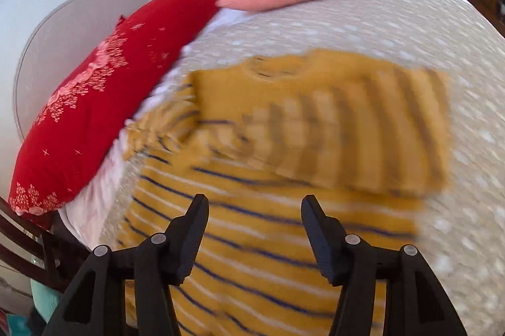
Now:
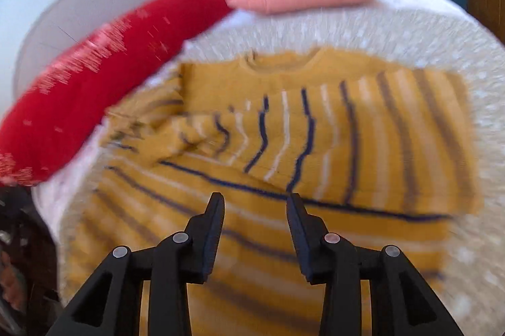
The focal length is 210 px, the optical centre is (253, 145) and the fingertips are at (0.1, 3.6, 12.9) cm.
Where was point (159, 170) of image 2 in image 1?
[194, 177]
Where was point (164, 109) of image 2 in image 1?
[186, 122]
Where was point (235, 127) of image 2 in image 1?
[256, 135]
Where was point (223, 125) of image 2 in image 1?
[244, 134]
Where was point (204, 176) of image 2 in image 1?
[236, 178]
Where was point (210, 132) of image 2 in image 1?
[235, 142]
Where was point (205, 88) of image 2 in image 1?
[217, 96]
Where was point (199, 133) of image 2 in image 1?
[226, 144]
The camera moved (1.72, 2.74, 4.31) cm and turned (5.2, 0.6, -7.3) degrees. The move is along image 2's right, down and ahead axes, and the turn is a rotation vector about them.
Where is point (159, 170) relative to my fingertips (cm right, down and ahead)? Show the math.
Same point in image 1: (194, 177)
Lens distortion: too large to triangulate
Estimated depth ≈ 21.1 cm
Right of the camera ≈ -10.3 cm
Down from the camera ≈ 2.8 cm
From the fingertips = (right, down, depth) - fingertips = (-10.3, 2.8, 21.1) - (0.1, 3.6, 12.9) = (-10.4, -0.8, 8.2) cm
Between the fingers? no
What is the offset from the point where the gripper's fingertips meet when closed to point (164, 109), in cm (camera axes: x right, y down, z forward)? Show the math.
Same point in image 1: (186, 122)
Lens distortion: small
Corrected for the turn = (186, 122) rotated by (-5.2, -0.6, 7.3) degrees = (186, 133)
Parallax in y = 133 - 109 = 24 px
Pixels from centre = 133 - 145 = -12 px
Depth = (focal length * move down - pixels from centre * move ahead) / parallax = (210 * 2.74 - (-12) * 4.31) / 24 = (575.4 - (-51.72)) / 24 = 627.12 / 24 = 26.1 cm
Right of the camera ≈ -12.0 cm
Down from the camera ≈ -4.8 cm
From the fingertips = (right, down, depth) - fingertips = (-12.0, -4.8, 26.1) - (0.1, 3.6, 12.9) = (-12.1, -8.4, 13.2) cm
Between the fingers? no
